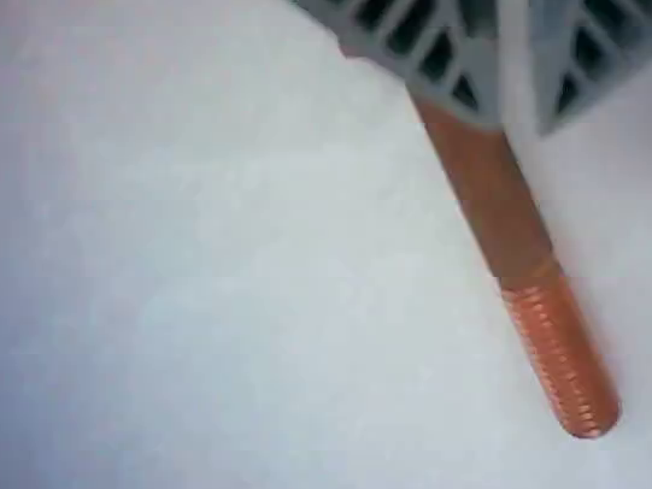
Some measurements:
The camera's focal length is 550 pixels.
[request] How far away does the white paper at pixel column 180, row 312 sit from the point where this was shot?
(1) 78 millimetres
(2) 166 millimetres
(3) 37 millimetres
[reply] 2
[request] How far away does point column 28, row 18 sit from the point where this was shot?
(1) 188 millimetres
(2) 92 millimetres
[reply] 1
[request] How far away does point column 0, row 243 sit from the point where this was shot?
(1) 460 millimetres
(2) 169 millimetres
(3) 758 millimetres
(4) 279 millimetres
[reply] 2
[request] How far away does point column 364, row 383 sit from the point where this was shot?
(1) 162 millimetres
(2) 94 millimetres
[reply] 1
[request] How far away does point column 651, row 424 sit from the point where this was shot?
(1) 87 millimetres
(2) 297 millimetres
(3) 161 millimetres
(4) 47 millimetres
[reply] 3
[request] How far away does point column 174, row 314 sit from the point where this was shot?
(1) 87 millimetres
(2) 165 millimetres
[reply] 2
